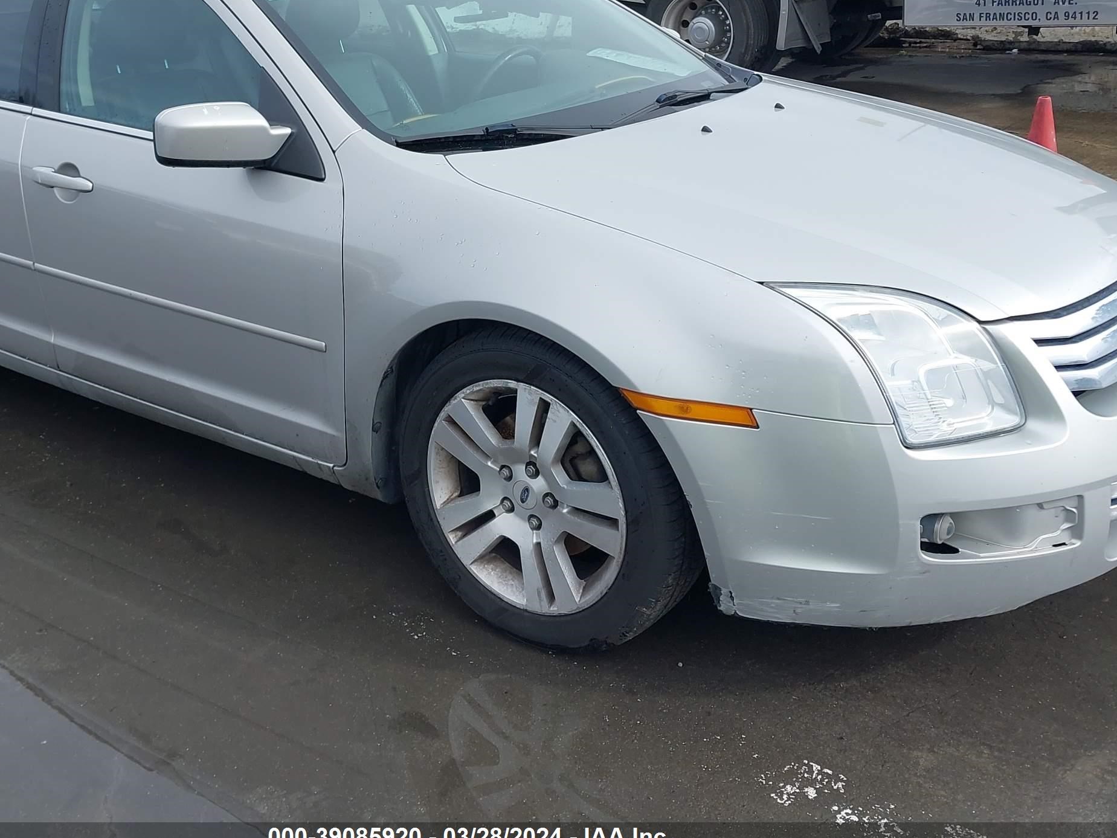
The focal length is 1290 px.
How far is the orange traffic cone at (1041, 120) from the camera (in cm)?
600.4
